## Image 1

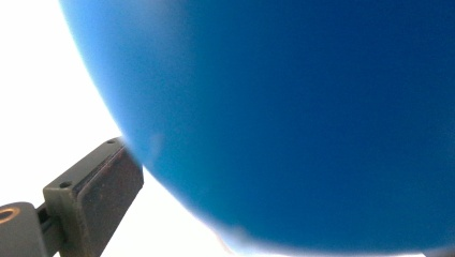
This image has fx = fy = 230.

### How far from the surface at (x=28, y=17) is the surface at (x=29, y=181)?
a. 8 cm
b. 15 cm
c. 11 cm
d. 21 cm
d

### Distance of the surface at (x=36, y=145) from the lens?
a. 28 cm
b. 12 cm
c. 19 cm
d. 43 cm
c

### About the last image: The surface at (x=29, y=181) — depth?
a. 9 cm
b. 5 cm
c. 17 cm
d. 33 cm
c

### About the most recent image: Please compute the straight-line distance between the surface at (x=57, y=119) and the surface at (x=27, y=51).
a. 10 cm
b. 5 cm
a

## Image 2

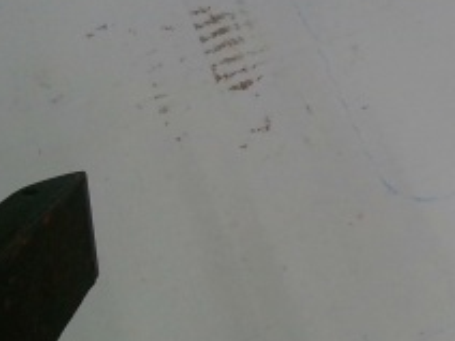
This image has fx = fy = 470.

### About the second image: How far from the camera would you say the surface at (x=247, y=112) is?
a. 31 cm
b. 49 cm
a

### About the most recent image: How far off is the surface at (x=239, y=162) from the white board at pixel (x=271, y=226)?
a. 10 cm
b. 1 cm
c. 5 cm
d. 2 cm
c

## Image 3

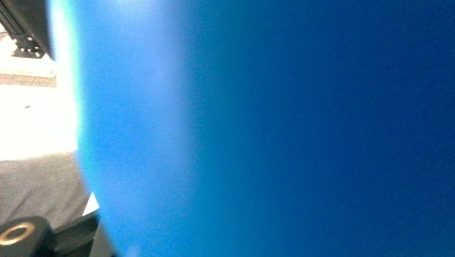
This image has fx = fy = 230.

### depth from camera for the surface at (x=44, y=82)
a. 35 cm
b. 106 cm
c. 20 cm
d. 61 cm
b

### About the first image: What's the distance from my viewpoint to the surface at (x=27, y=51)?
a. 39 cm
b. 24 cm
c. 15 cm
b

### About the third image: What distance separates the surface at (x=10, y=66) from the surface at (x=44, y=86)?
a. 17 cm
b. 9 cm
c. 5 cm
a

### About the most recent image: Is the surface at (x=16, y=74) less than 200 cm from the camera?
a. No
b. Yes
b

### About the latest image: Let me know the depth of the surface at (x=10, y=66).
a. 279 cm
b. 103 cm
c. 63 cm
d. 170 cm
b

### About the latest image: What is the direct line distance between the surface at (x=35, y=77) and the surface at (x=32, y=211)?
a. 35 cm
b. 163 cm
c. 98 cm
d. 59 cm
c

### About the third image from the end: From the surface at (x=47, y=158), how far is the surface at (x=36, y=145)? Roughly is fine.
2 cm

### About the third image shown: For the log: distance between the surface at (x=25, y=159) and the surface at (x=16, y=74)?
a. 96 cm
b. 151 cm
a

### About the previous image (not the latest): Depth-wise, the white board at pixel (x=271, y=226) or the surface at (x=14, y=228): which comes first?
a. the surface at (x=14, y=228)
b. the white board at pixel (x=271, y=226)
a

